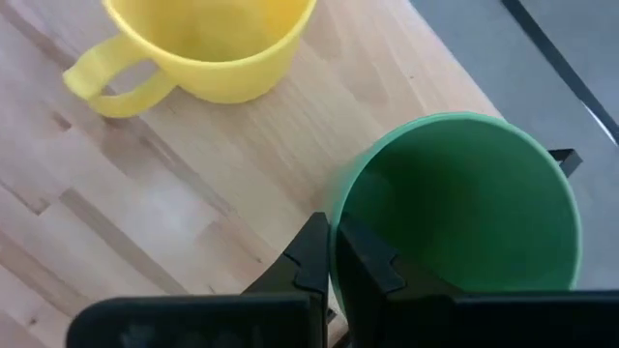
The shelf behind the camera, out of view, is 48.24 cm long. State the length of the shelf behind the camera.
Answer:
The shelf behind the camera is 48.24 cm long.
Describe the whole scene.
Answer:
A yellow cup with a handle sits on a light wooden surface, and a green cup is close to the camera beside the dark gripper. A grey area with a black strip shows beyond the edge of the wood at the upper right.
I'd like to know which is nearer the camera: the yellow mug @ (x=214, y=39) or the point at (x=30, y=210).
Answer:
the yellow mug @ (x=214, y=39)
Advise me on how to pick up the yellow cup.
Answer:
Grip it by its handle or pinch its side wall, and keep it level as you lift.
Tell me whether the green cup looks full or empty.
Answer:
The green cup looks empty.
